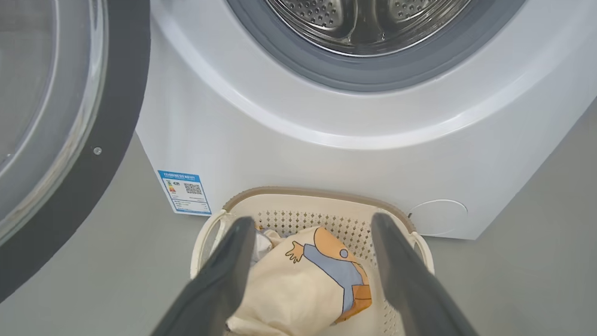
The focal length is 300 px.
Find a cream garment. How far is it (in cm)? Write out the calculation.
Position in the image: (306, 292)
Endpoints: (270, 251), (315, 334)
Size in pixels = √((315 - 270)² + (334 - 251)²) = 94 px
Physical size ≈ 12.0 cm
Depth = focal length · physical size / size in pixels = 300 · 12.0 / 94 = 38.3 cm
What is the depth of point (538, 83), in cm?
31.6
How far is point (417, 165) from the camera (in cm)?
41.4
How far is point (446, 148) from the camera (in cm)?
38.8
